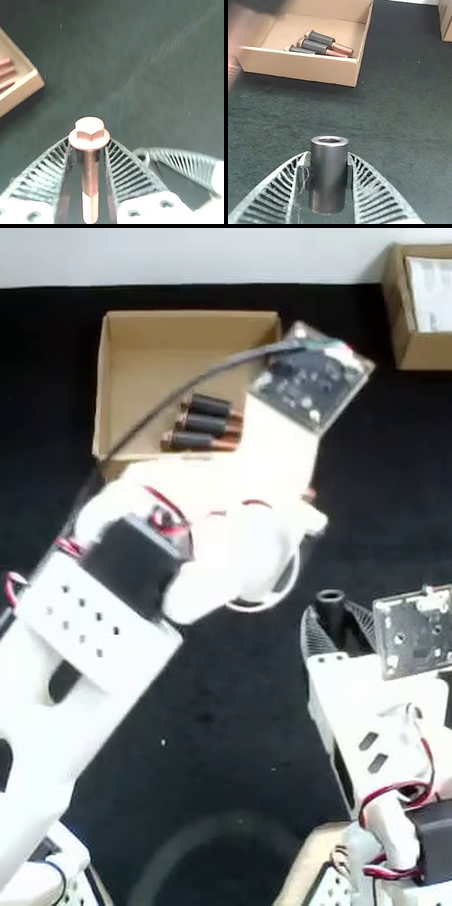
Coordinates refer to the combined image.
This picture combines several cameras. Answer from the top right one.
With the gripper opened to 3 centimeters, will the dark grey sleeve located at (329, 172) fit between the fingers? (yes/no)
Yes
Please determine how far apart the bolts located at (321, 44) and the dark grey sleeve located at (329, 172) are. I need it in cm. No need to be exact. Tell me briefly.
About 26 centimeters apart.
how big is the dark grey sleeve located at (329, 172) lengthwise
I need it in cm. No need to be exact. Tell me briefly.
Estimated 4 centimeters.
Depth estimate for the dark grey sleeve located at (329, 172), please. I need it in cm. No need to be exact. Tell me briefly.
12 centimeters or so.
